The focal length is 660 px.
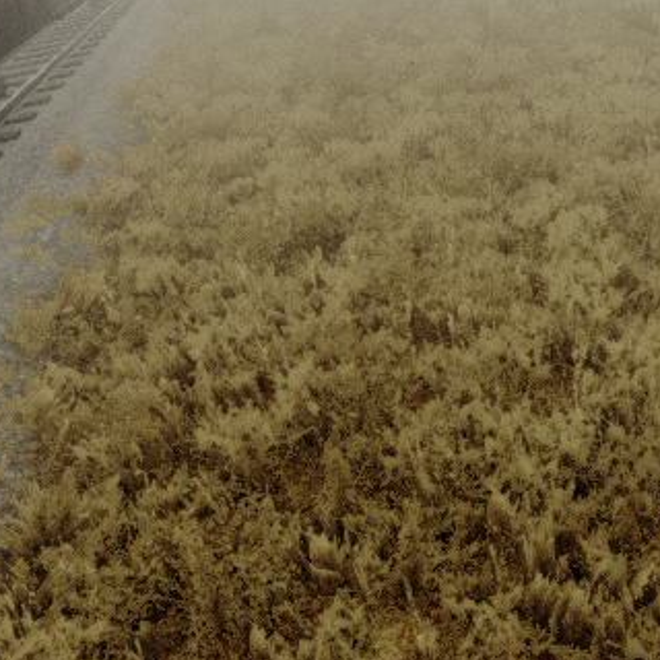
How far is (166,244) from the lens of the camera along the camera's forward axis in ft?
24.2

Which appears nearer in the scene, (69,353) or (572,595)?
(572,595)

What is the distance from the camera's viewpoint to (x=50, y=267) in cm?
673

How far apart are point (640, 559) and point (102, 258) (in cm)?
588

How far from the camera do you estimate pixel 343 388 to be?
169 inches

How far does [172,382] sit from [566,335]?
2.96 metres

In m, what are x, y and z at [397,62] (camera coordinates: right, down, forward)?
(1.16, -4.55, 11.03)

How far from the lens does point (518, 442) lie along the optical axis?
3.77 metres

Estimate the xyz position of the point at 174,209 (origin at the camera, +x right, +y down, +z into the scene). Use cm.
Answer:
(-169, -134, 735)

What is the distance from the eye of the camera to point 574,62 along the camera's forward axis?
413 inches

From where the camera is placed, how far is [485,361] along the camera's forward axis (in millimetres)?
4408

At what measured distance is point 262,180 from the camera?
7.70 meters

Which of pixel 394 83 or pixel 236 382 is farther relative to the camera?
pixel 394 83

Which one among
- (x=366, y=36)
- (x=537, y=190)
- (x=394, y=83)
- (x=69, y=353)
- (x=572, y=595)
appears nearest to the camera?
(x=572, y=595)

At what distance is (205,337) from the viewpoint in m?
5.18

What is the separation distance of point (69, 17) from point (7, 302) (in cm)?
1864

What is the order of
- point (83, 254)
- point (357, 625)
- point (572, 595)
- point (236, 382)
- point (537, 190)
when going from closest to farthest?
point (572, 595) < point (357, 625) < point (236, 382) < point (537, 190) < point (83, 254)

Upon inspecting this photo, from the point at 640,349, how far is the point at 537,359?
63cm

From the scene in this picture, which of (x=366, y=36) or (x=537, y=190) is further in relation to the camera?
(x=366, y=36)

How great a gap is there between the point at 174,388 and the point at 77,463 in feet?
3.03

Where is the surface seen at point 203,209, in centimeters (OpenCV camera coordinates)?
(-133, -130, 709)

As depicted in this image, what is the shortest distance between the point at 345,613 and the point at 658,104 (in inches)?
269

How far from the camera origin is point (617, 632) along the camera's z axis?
302 centimetres
